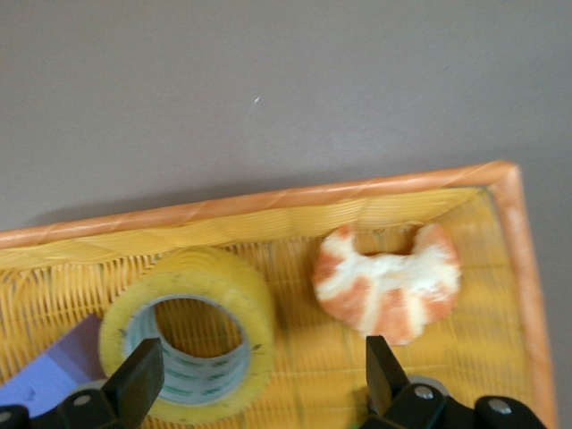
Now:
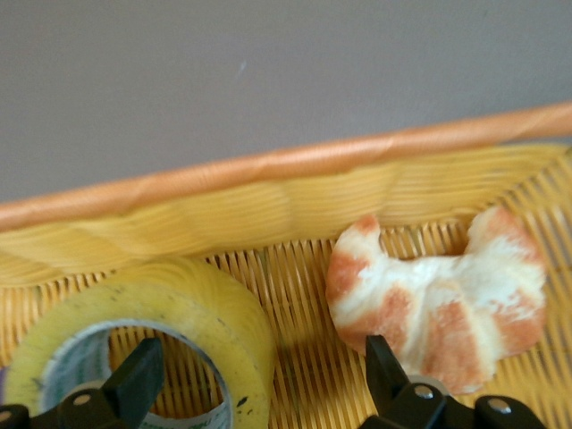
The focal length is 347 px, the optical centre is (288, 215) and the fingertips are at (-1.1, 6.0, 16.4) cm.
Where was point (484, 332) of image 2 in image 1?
[415, 308]
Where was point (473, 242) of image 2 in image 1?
[416, 246]
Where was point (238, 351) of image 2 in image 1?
[256, 315]
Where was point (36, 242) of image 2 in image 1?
[115, 239]
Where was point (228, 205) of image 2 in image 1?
[250, 219]
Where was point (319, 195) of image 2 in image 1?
[313, 214]
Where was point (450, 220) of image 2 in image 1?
[405, 227]
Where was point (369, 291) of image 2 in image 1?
[343, 278]
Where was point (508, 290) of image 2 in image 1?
[432, 281]
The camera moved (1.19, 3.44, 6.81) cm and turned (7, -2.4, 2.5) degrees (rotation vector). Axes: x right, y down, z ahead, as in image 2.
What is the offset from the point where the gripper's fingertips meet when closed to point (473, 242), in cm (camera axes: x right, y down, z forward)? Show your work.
Same point in image 1: (416, 246)
Lens distortion: small
Without the rotation = (416, 246) rotated by (-7, 2.4, -2.5) degrees = (437, 284)
Parallax in y = 284 - 242 = 42 px
Pixels from centre = 284 - 215 = 69 px
Depth = (focal length × move down - pixels from centre × move ahead) / parallax = (347 × 3.44 - 69 × 6.81) / 42 = (1193.68 - 469.89) / 42 = 723.79 / 42 = 17.2 cm
Right of the camera = (x - centre x) × depth / focal length = (473 - 288) × 17.2 / 347 = 9.2 cm
Down from the camera = (y - centre y) × depth / focal length = (242 - 215) × 17.2 / 347 = 1.3 cm
From the fingertips = (right, down, depth) - fingertips = (9.2, 1.3, 17.2) - (-1.1, 6.0, 16.4) = (10.3, -4.7, 0.8) cm
Would the fingertips close on that exact spot? no
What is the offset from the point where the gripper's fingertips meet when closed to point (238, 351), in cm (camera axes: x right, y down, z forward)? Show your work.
Same point in image 1: (256, 315)
Lens distortion: small
Without the rotation = (256, 315) rotated by (-7, 2.4, -2.5) degrees = (275, 364)
Parallax in x = 275 - 238 = 37 px
Pixels from centre = 275 - 288 = -13 px
Depth = (focal length × move right - pixels from centre × move ahead) / parallax = (347 × 1.19 - (-13) × 6.81) / 37 = (412.93 - (-88.53)) / 37 = 501.46 / 37 = 13.6 cm
Right of the camera = (x - centre x) × depth / focal length = (238 - 288) × 13.6 / 347 = -2.0 cm
Down from the camera = (y - centre y) × depth / focal length = (351 - 215) × 13.6 / 347 = 5.3 cm
From the fingertips = (right, down, depth) - fingertips = (-2.0, 5.3, 13.6) - (-1.1, 6.0, 16.4) = (-0.9, -0.7, -2.8) cm
Would the fingertips close on that exact spot? maybe
